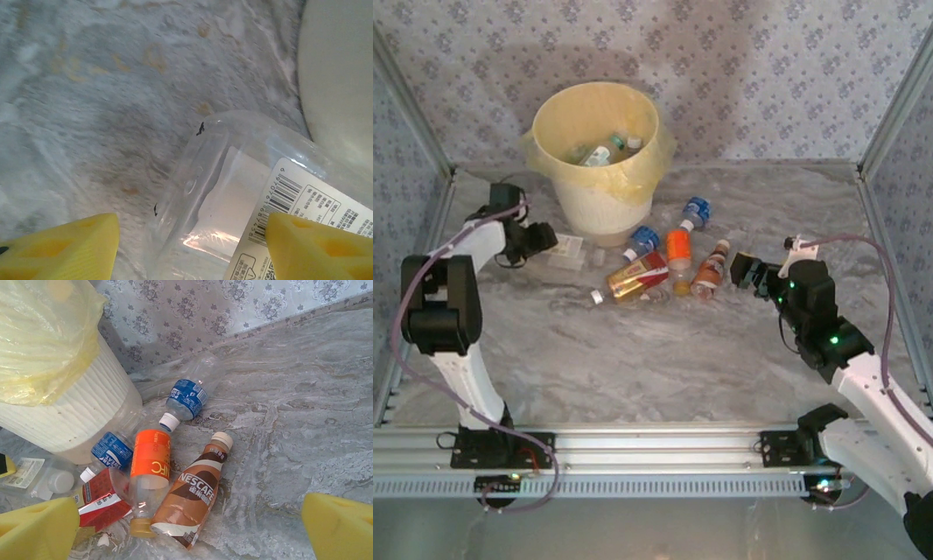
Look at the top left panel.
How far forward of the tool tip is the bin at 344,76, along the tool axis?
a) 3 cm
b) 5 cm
b)
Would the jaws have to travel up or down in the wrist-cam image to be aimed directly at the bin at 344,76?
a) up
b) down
a)
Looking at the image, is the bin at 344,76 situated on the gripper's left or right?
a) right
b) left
a)
